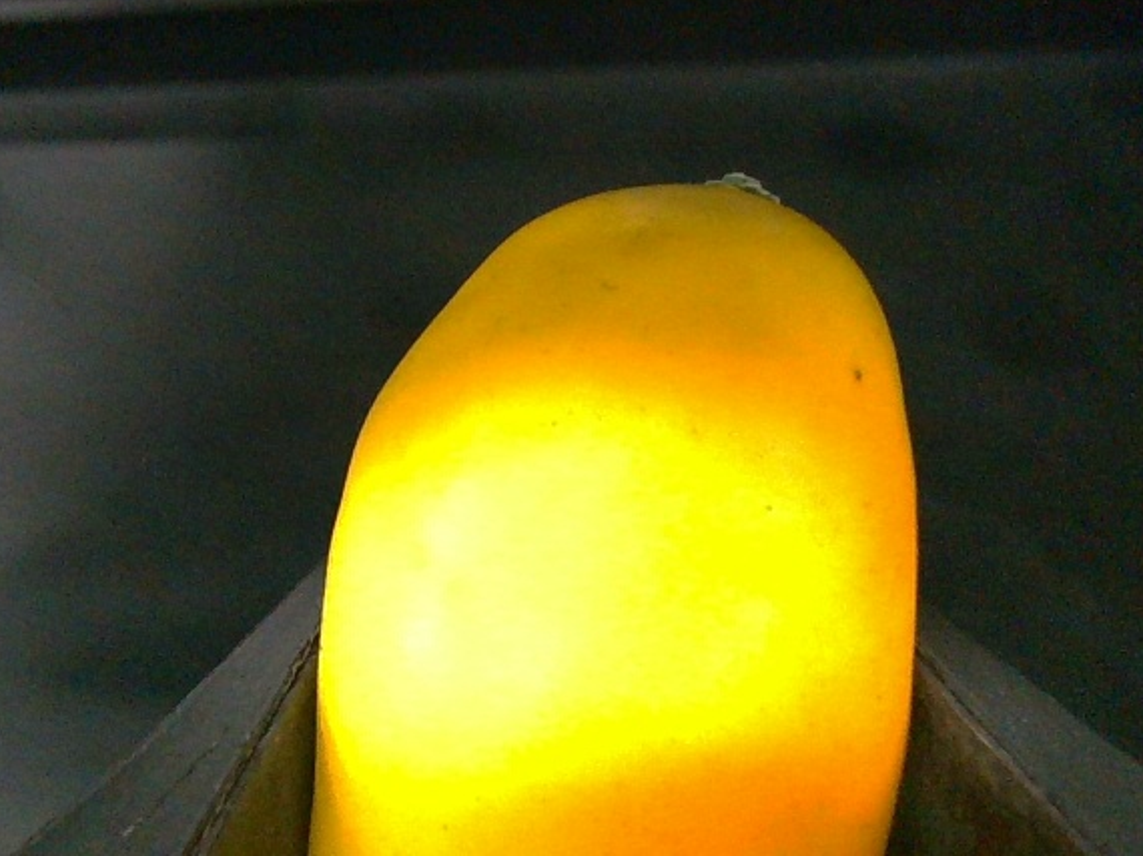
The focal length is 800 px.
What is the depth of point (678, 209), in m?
0.082
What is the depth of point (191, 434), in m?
0.454
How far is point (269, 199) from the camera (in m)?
0.540
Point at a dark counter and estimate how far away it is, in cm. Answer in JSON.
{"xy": [121, 297], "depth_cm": 51.6}
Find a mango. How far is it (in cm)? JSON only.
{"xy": [624, 538], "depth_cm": 6.4}
